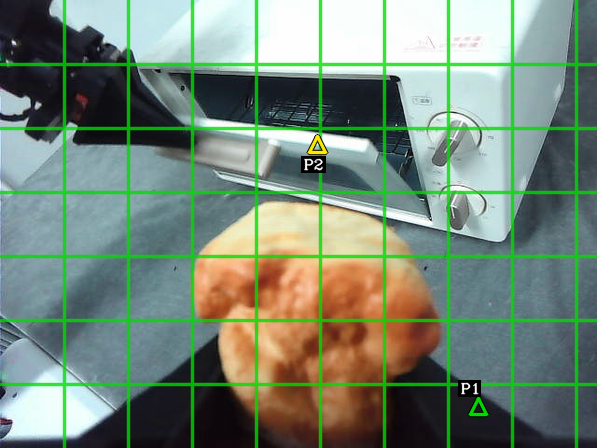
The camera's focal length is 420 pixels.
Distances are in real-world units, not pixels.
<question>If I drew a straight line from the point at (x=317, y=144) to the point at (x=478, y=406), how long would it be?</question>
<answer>27.9 cm.</answer>
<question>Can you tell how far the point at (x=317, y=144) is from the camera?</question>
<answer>33.5 cm.</answer>
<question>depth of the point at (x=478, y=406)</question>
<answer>7.3 cm.</answer>
